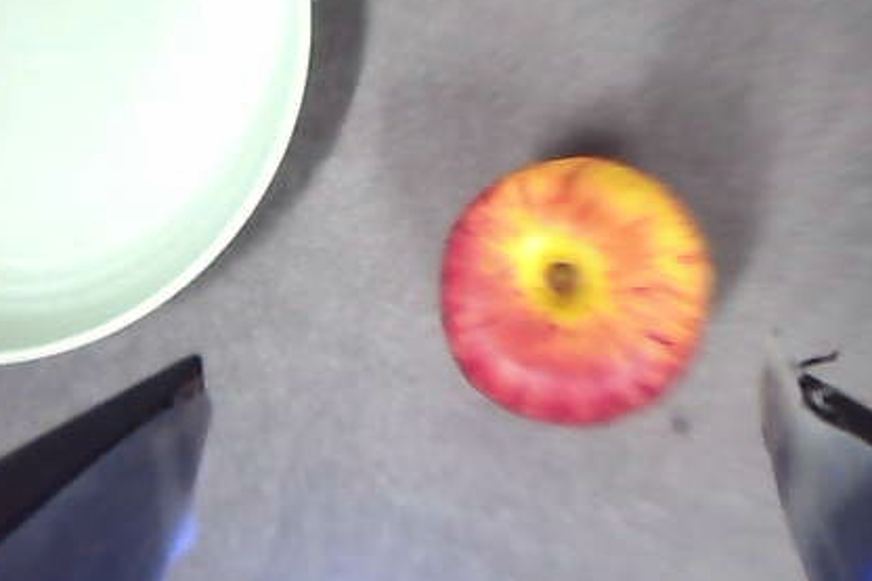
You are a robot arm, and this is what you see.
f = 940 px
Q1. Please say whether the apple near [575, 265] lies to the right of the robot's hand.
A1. Yes.

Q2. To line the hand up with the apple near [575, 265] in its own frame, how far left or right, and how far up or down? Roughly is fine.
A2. Right by 2cm / down by 3cm.

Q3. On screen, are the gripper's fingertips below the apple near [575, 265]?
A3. Yes.

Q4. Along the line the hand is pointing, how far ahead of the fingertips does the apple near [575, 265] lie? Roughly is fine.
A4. ~10cm.

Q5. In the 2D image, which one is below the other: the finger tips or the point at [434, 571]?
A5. The point at [434, 571].

